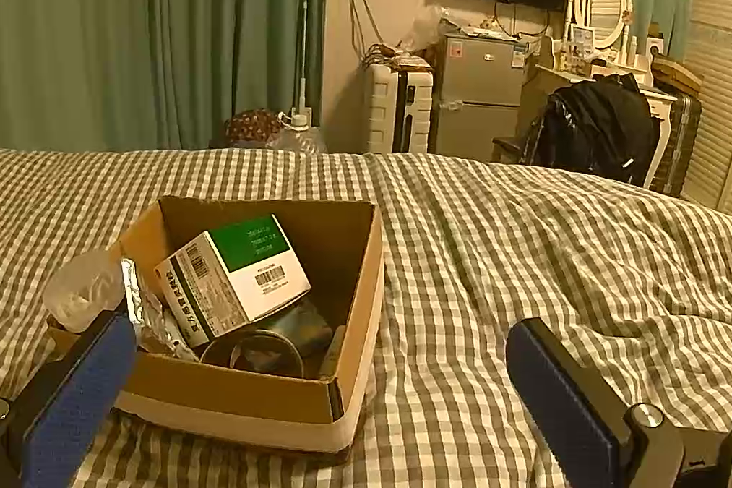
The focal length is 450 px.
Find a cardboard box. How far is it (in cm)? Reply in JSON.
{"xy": [240, 272], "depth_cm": 32.5}
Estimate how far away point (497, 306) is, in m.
0.42
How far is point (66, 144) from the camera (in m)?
1.44
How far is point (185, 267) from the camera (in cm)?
33.0
